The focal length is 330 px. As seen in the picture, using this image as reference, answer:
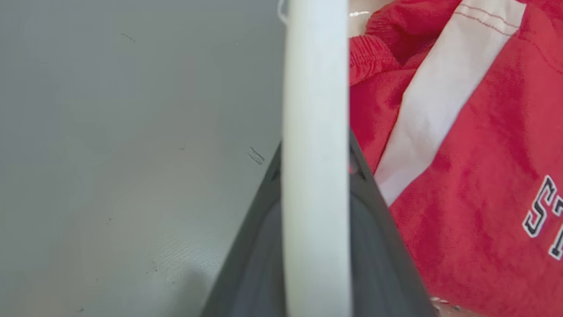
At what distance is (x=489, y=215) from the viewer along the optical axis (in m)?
0.13

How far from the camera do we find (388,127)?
0.14 metres

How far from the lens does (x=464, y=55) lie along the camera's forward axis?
0.13 m

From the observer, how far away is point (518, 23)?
125 millimetres

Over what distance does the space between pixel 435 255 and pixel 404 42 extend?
101mm

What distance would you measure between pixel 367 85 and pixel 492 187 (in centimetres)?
6.7

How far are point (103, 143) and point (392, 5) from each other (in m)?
0.23

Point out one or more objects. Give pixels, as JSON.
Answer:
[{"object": "laundry basket", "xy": [315, 17]}]

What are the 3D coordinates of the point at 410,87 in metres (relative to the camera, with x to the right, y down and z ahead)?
(0.057, -0.031, 0.139)

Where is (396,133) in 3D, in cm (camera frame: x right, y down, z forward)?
(5.1, -1.1, 14.2)

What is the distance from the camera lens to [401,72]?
144 millimetres

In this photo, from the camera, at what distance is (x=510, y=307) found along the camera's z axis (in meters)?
0.13

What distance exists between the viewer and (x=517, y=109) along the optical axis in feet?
0.42

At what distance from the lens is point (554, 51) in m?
0.13

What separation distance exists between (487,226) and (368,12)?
11.7cm
